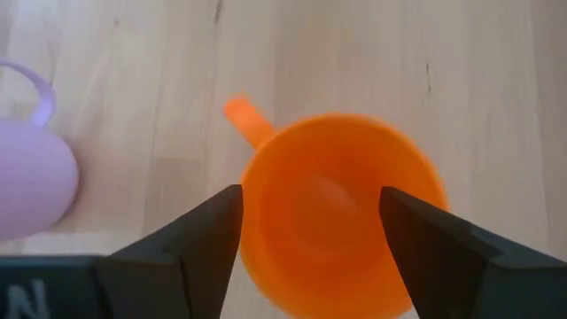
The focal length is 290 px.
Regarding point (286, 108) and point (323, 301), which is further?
point (286, 108)

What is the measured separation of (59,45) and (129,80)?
0.070 metres

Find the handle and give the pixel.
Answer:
[244,117]

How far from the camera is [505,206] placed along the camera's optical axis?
18.9 cm

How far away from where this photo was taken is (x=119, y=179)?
21.0 cm

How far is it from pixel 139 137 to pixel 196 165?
1.94 inches

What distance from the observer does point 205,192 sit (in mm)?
204

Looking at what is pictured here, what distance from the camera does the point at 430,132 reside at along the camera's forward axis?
0.200 metres

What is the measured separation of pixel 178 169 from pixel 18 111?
0.141 metres

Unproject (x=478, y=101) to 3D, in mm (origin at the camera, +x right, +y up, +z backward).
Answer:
(138, 41, -201)

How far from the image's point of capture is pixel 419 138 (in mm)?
200

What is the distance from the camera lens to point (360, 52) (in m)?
0.213

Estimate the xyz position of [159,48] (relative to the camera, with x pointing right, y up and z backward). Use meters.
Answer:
(-0.097, 0.087, -0.224)

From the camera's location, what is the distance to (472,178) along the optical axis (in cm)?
19.3

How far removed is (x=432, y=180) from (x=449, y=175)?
97mm

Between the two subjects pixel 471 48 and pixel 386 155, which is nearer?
pixel 386 155

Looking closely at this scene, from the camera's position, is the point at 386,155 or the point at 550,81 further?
the point at 550,81

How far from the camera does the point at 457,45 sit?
0.685 feet
